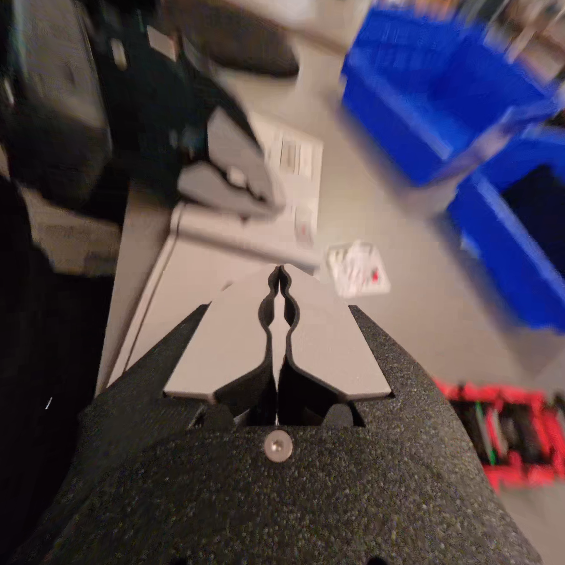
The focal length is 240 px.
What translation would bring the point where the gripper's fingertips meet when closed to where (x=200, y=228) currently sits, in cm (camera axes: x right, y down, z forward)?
(-6.5, -3.5, 4.9)

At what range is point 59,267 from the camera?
79.2 cm

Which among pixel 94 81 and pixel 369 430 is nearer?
pixel 369 430

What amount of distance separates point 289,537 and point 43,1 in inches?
7.42

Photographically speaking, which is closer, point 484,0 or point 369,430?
point 369,430

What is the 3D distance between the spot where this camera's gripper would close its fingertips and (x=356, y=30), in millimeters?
618

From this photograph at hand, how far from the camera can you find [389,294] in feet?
0.812

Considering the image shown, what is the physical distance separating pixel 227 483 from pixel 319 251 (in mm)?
211

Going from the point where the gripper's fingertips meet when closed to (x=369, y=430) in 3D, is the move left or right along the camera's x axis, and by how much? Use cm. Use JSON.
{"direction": "right", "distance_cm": 2.1}

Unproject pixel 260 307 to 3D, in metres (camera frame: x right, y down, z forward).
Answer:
(-0.009, 0.010, 0.094)

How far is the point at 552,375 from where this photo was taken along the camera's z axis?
0.921 ft

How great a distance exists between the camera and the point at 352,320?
88 mm

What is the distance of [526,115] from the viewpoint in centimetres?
27.7

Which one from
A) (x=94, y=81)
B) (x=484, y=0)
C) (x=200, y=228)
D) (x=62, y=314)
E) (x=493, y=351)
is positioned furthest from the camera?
(x=484, y=0)

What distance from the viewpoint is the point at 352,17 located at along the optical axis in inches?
19.62

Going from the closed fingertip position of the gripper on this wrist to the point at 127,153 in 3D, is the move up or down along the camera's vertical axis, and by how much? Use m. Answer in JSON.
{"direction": "up", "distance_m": 0.077}

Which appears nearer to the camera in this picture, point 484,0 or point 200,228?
point 200,228

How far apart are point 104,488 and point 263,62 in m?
0.415

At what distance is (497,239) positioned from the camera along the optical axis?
0.927ft

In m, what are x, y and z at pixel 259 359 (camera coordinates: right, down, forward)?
(-0.007, 0.024, 0.073)

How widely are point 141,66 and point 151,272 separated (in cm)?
12.2

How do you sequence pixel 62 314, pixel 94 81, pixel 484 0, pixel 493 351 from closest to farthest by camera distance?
pixel 94 81, pixel 62 314, pixel 493 351, pixel 484 0

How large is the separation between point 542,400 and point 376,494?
0.279 m

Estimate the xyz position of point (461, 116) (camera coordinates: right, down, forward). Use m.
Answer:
(0.352, -0.326, 0.465)

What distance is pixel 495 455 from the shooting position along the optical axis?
19.2 cm

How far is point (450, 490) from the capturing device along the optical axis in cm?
4.4

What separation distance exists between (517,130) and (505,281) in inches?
9.17
